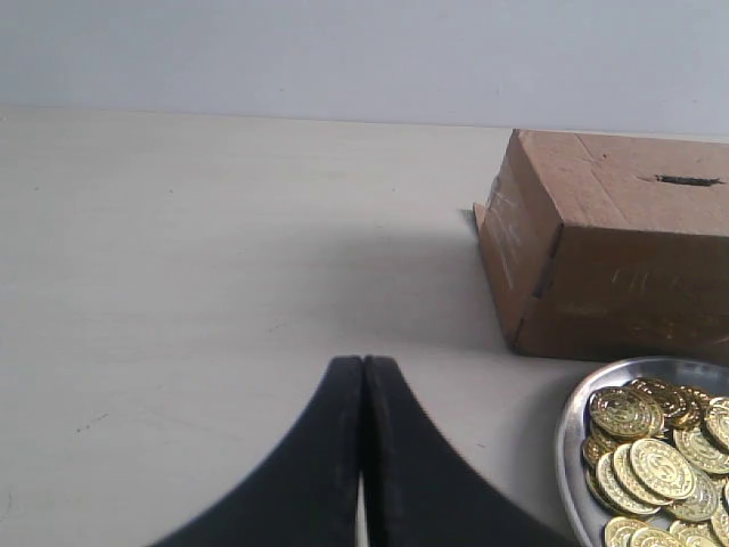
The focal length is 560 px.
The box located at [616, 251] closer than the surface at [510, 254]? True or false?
True
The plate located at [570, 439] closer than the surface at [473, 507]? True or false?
False
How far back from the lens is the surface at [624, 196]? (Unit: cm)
34.2 centimeters
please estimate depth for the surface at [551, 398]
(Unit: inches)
13.5 inches
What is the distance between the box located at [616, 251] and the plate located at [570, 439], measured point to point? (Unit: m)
0.107 meters
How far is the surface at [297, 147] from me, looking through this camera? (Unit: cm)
59.7 centimeters
